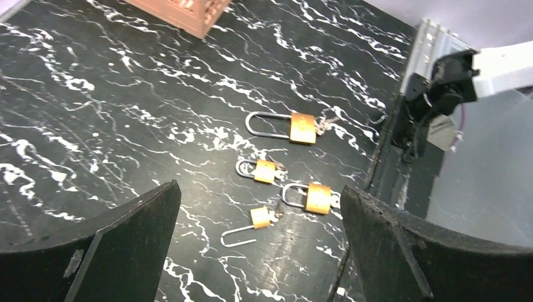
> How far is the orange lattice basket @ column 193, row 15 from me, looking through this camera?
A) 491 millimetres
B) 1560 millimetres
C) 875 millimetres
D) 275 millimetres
A) 491 millimetres
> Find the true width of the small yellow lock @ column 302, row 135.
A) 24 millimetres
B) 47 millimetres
B) 47 millimetres
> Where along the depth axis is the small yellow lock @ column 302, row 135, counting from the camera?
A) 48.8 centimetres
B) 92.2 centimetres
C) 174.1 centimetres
A) 48.8 centimetres
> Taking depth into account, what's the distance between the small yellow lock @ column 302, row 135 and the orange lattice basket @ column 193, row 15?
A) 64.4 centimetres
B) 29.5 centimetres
B) 29.5 centimetres
